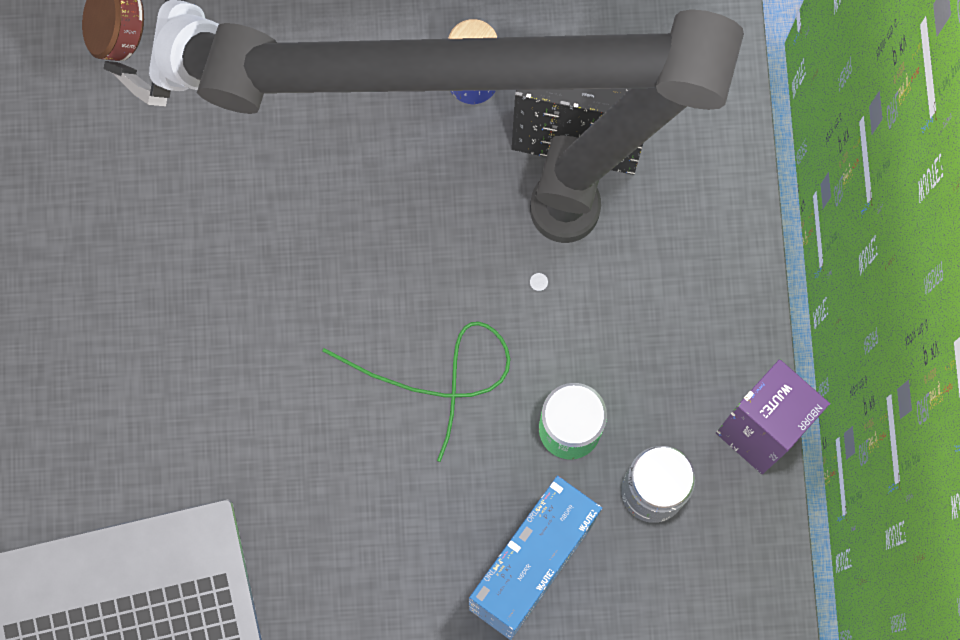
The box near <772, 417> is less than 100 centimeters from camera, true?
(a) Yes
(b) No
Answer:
(b) No
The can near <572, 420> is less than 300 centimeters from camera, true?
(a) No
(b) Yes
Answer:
(b) Yes
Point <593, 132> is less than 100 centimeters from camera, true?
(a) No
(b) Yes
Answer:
(a) No
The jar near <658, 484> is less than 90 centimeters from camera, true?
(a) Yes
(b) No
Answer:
(b) No
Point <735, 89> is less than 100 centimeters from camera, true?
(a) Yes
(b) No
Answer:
(b) No
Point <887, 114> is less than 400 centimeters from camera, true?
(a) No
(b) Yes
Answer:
(b) Yes
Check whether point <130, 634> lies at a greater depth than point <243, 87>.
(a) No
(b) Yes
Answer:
(b) Yes
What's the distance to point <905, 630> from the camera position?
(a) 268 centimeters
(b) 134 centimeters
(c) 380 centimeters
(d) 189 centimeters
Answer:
(a) 268 centimeters
